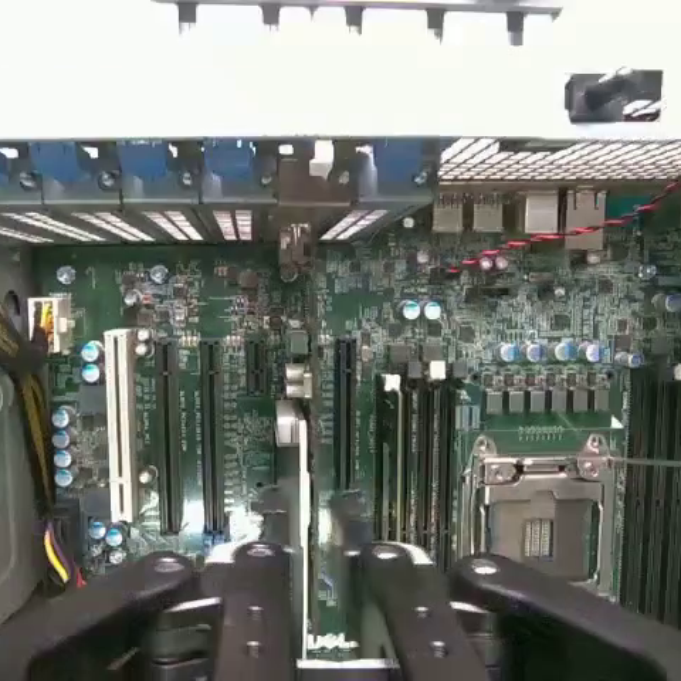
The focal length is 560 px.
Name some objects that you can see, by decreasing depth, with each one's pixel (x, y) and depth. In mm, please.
- black RAM slot: [214, 517]; 262 mm
- blue capacitor: [114, 538]; 258 mm
- blue capacitor: [590, 352]; 258 mm
- blue capacitor: [505, 352]; 257 mm
- blue capacitor: [532, 352]; 257 mm
- blue capacitor: [97, 531]; 256 mm
- black RAM slot: [345, 359]; 255 mm
- black RAM slot: [254, 351]; 255 mm
- black RAM slot: [166, 363]; 252 mm
- blue capacitor: [63, 477]; 251 mm
- blue capacitor: [63, 458]; 250 mm
- blue capacitor: [90, 373]; 249 mm
- blue capacitor: [91, 352]; 248 mm
- blue plastic latch: [396, 161]; 137 mm
- blue plastic latch: [231, 161]; 135 mm
- blue plastic latch: [145, 161]; 134 mm
- blue plastic latch: [63, 162]; 133 mm

